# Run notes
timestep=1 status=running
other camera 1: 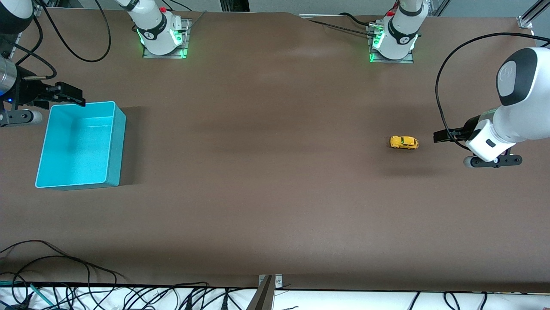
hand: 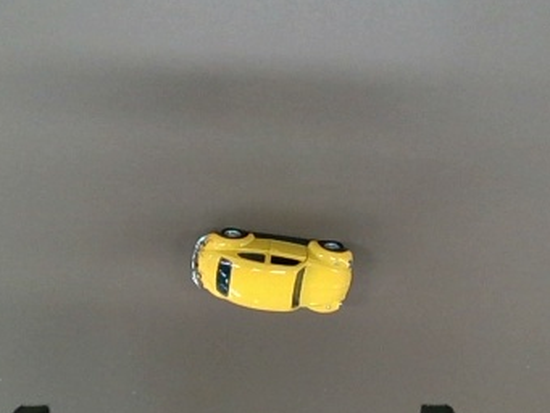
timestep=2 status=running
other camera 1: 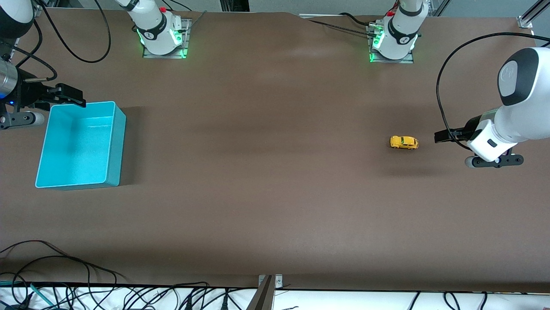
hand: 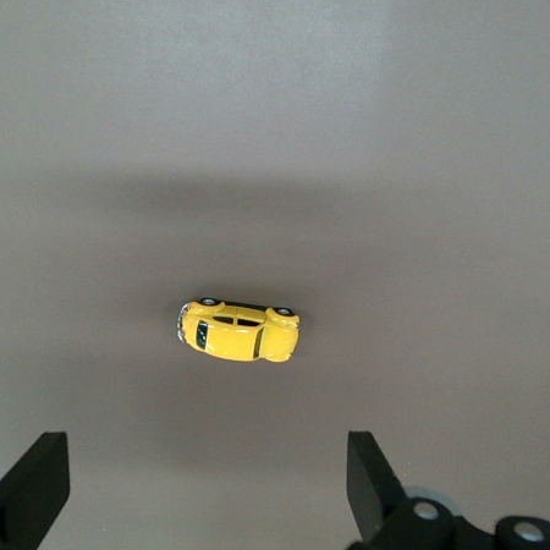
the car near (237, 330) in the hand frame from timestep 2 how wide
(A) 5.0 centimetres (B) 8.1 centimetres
(A)
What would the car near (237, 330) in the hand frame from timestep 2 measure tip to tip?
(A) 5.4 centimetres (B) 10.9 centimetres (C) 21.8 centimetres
(B)
